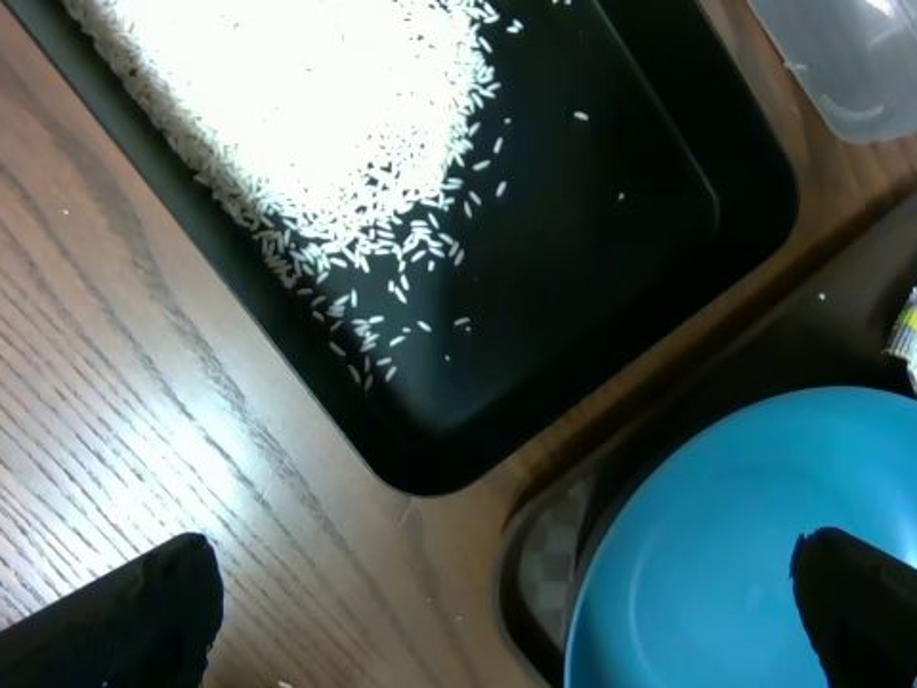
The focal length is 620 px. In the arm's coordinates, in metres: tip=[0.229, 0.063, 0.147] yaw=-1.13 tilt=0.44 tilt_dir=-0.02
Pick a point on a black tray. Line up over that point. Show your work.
Black tray: at (589, 270)
Spot straight below the gripper: (421, 403)
Error right in the image ≈ 0.068 m
Error up in the image ≈ 0.053 m
Image right, in the arm's axes = (cos(yaw), sin(yaw)) = (cos(-1.13), sin(-1.13)) = (0.427, -0.904)
Image up, in the arm's axes = (-sin(yaw), cos(yaw)) = (0.904, 0.427)
Move = error right × image right + error up × image up = 0.068 × (0.427, -0.904) + 0.053 × (0.904, 0.427) = (0.077, -0.039) m
Goal = tip + move = (0.229, 0.063) + (0.077, -0.039) = (0.306, 0.024) m
Distance to move = √(0.077² + (-0.039)²) = 0.086 m
Lined up before the move (within 0.02 m)? 0.086 ≥ 0.02, so no
